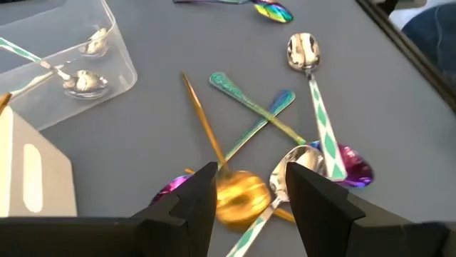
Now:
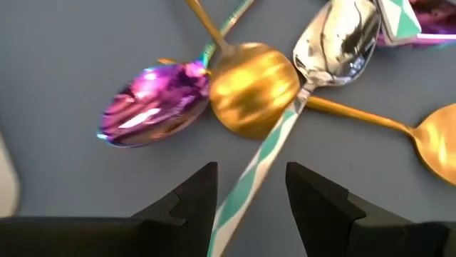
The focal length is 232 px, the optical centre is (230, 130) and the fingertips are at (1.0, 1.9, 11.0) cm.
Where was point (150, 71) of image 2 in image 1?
[180, 178]
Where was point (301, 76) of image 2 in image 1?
[272, 193]
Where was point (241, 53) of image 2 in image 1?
[235, 177]
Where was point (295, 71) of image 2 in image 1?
[268, 190]
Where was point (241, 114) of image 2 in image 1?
[231, 212]
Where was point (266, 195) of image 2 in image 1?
out of view
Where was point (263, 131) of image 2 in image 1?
[243, 228]
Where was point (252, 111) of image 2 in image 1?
[239, 211]
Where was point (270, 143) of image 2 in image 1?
[247, 236]
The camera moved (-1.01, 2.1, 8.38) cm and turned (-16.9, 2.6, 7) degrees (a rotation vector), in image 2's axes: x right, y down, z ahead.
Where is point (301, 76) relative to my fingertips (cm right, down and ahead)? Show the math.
In image 1: (272, 193)
Lens distortion: small
Without the rotation = (272, 193) rotated by (16.9, -2.6, -7) degrees = (263, 118)
Disparity in y = 118 - 76 = 42 px
Pixels from centre = 118 - 130 = -12 px
Depth = (focal length * move down - pixels from centre * move ahead) / disparity = (232 * 2.1 - (-12) * 8.38) / 42 = (487.2 - (-100.56)) / 42 = 587.76 / 42 = 14.0 cm
Right of the camera = (x - centre x) * depth / focal length = (301 - 230) * 14.0 / 232 = 4.3 cm
Down from the camera = (y - centre y) * depth / focal length = (76 - 130) * 14.0 / 232 = -3.3 cm
From the fingertips = (right, down, depth) - fingertips = (4.3, -3.3, 14.0) - (1.0, 1.9, 11.0) = (3.3, -5.2, 3.0) cm
Between the fingers? no
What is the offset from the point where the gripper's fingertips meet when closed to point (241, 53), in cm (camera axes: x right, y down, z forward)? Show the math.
In image 1: (235, 177)
Lens distortion: small
Without the rotation = (235, 177) rotated by (16.9, -2.6, -7) degrees = (226, 108)
Disparity in y = 108 - 53 = 55 px
Pixels from centre = 108 - 130 = -22 px
Depth = (focal length * move down - pixels from centre * move ahead) / disparity = (232 * 2.1 - (-22) * 8.38) / 55 = (487.2 - (-184.36)) / 55 = 671.56 / 55 = 12.2 cm
Right of the camera = (x - centre x) * depth / focal length = (241 - 230) * 12.2 / 232 = 0.6 cm
Down from the camera = (y - centre y) * depth / focal length = (53 - 130) * 12.2 / 232 = -4.0 cm
From the fingertips = (right, down, depth) - fingertips = (0.6, -4.0, 12.2) - (1.0, 1.9, 11.0) = (-0.4, -5.9, 1.2) cm
Between the fingers? no
